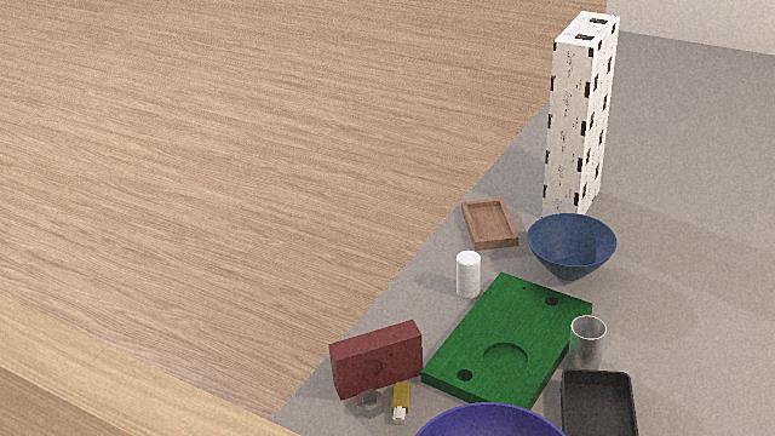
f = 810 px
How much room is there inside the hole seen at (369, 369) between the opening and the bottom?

5 millimeters

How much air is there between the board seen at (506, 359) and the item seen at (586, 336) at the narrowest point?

4 millimeters

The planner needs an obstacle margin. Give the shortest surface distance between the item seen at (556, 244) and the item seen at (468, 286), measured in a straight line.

63 millimeters

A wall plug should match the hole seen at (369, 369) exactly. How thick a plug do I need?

30 millimeters

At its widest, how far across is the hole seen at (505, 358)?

48 millimeters

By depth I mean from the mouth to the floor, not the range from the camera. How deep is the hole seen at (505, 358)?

6 millimeters

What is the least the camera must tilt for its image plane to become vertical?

36 degrees

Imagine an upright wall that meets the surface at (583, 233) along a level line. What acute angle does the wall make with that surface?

33 degrees

